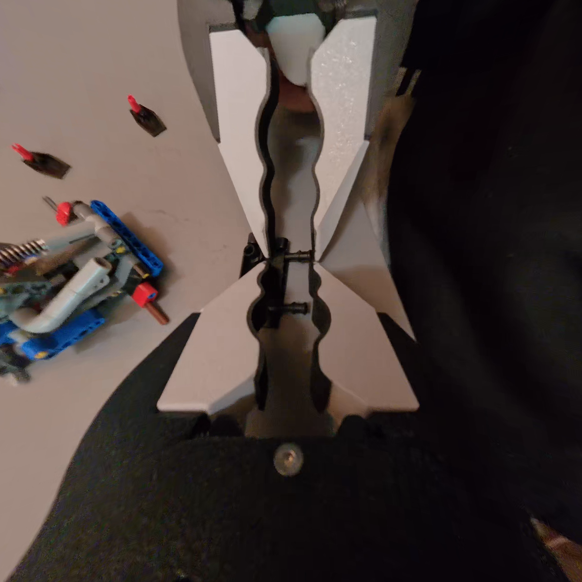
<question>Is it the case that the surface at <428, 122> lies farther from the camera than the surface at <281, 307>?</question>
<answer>Yes</answer>
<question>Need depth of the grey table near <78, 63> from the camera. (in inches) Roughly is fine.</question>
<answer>~8 inches</answer>
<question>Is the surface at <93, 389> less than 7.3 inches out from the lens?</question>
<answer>Yes</answer>
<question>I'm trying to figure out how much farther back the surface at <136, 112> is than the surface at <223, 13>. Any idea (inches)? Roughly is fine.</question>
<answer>~3 inches</answer>
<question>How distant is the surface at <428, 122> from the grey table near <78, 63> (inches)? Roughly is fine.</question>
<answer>~11 inches</answer>
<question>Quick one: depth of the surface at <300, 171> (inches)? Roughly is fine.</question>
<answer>~7 inches</answer>
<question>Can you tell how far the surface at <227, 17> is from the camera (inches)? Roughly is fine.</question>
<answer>~4 inches</answer>
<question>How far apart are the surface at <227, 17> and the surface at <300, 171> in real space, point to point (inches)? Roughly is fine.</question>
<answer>~3 inches</answer>
